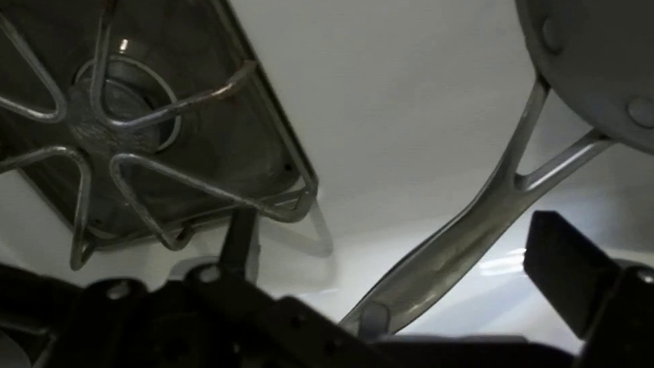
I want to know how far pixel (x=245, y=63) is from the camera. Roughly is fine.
29 cm
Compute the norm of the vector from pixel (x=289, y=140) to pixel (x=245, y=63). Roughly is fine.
6 cm
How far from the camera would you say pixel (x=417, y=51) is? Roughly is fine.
28 cm
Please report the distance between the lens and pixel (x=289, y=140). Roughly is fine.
32 cm
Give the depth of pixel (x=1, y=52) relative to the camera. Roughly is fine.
31 cm
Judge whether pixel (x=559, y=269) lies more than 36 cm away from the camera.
No
